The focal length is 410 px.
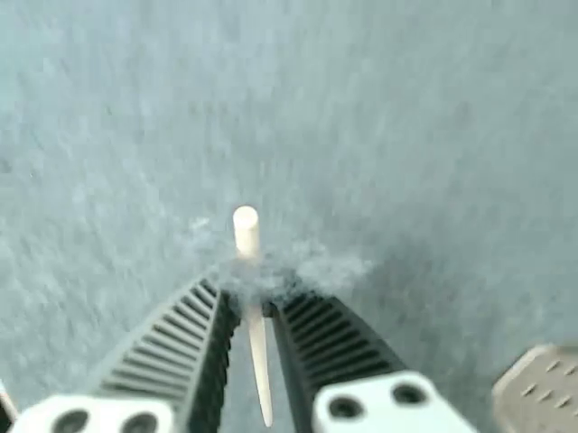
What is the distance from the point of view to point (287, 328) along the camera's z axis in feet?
0.31

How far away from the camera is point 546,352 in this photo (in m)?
0.32

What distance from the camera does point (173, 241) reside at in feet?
0.98

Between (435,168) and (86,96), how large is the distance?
0.27 metres

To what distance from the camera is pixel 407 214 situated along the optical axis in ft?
1.05

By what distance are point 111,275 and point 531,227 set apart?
1.075ft

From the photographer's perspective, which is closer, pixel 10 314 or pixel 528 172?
pixel 10 314

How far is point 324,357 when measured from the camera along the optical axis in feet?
0.28

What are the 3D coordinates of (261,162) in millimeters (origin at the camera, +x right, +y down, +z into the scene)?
(-21, -42, 311)

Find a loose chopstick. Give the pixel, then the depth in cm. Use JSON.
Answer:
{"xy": [245, 232], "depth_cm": 11.2}

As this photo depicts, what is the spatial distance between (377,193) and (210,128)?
0.14m

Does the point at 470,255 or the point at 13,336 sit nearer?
the point at 13,336

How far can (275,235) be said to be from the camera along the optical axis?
30.7cm

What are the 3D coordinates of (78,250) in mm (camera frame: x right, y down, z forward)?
(-149, 23, 289)

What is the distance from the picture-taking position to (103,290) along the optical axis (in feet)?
0.94

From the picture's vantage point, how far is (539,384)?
1.018ft

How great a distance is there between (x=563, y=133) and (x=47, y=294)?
1.387 ft
